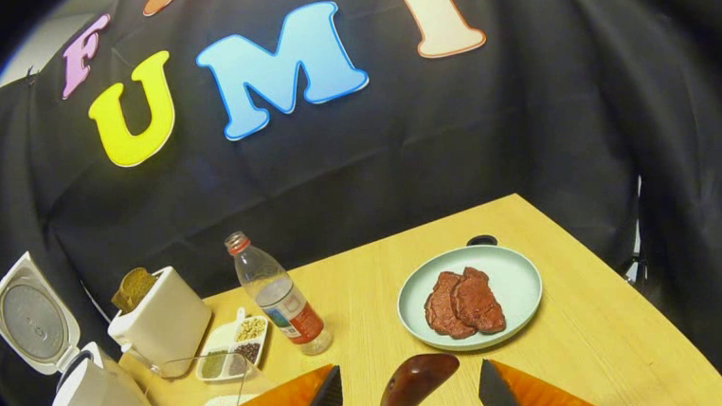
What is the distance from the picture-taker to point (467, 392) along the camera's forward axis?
0.244 meters

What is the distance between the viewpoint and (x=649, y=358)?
16.0 cm

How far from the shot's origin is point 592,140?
22.18 inches

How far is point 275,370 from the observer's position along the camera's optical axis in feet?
1.269

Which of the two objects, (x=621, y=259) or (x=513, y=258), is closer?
(x=513, y=258)

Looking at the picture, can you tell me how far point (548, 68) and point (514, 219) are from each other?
16.98 inches

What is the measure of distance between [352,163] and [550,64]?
0.544 meters

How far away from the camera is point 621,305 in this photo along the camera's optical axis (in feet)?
0.794

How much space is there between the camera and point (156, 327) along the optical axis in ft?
1.387

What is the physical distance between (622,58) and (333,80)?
2.185 feet

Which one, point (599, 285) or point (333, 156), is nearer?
point (599, 285)

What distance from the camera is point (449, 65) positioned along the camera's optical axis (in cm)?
60.4

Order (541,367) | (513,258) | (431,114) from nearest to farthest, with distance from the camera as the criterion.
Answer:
(541,367) < (513,258) < (431,114)

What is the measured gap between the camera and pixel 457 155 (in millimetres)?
661

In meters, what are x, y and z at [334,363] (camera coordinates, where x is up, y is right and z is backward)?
(-0.245, -0.043, -0.361)

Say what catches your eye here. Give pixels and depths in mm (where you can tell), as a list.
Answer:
- plastic bottle (278, 296): 359 mm
- dark wooden spoon (398, 396)

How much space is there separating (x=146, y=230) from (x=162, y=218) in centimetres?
8.2

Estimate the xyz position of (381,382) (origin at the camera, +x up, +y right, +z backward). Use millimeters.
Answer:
(-240, 17, -302)
